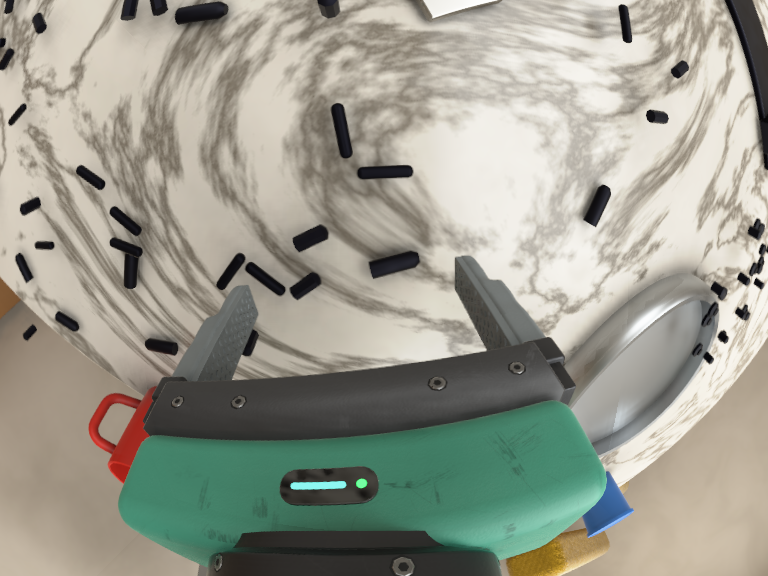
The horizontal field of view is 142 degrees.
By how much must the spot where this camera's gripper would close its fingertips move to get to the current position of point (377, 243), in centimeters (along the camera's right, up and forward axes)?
(1.3, 2.8, 3.4)

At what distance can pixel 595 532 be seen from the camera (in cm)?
41.3

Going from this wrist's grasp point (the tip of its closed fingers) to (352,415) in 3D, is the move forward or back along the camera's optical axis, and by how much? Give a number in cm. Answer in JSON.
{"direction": "back", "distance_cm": 9.9}

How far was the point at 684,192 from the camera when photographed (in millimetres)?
188

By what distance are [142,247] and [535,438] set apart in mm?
253

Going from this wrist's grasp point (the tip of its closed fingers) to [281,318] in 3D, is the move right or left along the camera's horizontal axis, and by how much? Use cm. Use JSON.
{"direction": "left", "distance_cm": 5.8}

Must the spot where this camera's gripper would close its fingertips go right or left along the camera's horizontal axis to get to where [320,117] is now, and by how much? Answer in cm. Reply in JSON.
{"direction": "left", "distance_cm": 1.9}

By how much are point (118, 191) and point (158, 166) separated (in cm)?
4.3

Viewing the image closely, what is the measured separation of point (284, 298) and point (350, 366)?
8.0 cm

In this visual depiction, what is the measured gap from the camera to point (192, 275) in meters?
0.196

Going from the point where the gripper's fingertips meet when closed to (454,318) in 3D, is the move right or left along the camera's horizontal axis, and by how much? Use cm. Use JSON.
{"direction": "right", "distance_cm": 7.1}

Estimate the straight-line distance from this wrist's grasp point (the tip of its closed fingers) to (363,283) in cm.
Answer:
4.8

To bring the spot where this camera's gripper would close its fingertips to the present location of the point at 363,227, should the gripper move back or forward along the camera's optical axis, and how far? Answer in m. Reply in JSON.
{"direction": "forward", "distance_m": 0.027}

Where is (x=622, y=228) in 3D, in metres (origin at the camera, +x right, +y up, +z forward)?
(0.200, 0.050, 0.204)

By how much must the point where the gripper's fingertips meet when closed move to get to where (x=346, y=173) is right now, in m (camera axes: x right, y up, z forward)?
(-0.005, 0.066, 0.010)

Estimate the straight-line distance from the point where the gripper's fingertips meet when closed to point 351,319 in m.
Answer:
0.066

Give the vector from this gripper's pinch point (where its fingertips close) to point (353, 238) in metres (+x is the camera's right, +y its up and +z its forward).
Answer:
(-0.002, 0.030, 0.031)

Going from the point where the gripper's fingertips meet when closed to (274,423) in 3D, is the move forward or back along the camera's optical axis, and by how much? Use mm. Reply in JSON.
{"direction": "back", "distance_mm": 100}

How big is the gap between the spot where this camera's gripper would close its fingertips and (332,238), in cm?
4.5

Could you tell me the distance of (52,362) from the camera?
72.6 centimetres
